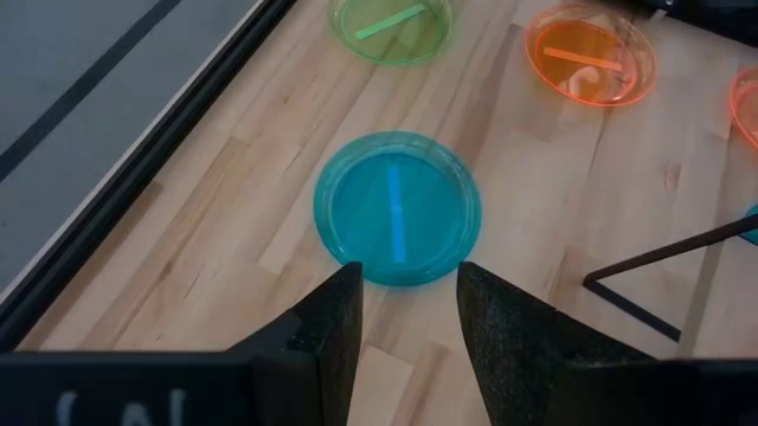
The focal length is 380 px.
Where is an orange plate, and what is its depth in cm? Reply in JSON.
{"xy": [588, 49], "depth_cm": 47.0}
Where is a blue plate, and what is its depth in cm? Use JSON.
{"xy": [396, 202], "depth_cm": 37.3}
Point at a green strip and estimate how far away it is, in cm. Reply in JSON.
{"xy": [361, 34], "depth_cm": 45.3}
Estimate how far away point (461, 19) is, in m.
0.475
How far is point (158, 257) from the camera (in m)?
0.336
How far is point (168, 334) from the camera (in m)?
0.314
